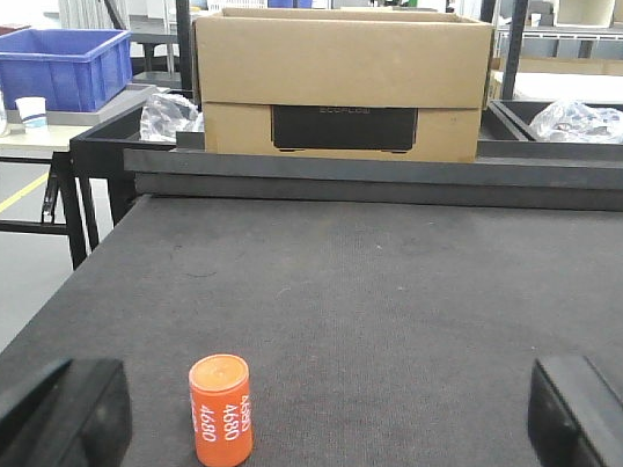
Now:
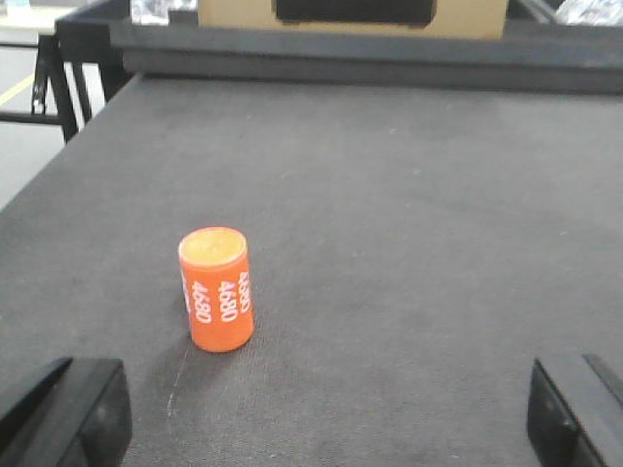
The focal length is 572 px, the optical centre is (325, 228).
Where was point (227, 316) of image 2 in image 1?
[230, 436]
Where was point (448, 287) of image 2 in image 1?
[429, 402]
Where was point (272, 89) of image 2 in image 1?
[270, 208]
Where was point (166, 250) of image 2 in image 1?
[173, 369]
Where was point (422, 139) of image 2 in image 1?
[405, 255]
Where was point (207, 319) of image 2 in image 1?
[212, 438]
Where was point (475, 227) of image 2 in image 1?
[453, 342]
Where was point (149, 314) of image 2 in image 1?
[158, 432]
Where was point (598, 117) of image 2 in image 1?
[564, 232]
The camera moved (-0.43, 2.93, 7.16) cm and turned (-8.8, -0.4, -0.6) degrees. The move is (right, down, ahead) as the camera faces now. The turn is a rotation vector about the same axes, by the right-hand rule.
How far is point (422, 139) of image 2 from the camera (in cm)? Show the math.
Match in image 1: (405, 255)
Lens distortion: small
Without the rotation = (405, 255) rotated by (8.8, 0.4, 0.6) degrees = (410, 168)
Parallax in y = 168 − 139 = 29 px
Pixels from centre = 168 − 228 = -60 px
Depth = (focal length × move down − pixels from centre × move ahead) ÷ parallax = (572 × 2.93 − (-60) × 7.16) ÷ 29 = (1675.96 − (-429.6)) ÷ 29 = 2105.56 ÷ 29 = 72.6 cm
